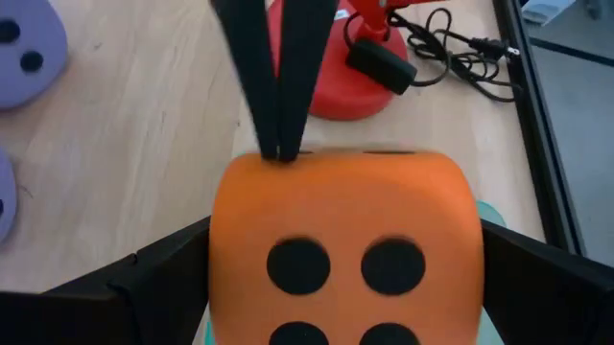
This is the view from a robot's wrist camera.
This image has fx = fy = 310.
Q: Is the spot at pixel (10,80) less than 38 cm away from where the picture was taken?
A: yes
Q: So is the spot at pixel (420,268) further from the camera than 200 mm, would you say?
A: no
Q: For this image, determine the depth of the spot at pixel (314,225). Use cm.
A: Estimated at 8.1 cm.
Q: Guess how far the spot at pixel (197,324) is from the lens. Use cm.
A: The camera is 8.7 cm from the spot at pixel (197,324).
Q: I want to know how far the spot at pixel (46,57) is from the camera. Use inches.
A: About 8.8 in from the camera.
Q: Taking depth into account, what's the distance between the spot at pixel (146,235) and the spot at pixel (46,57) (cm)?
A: My estimate is 14.9 cm.
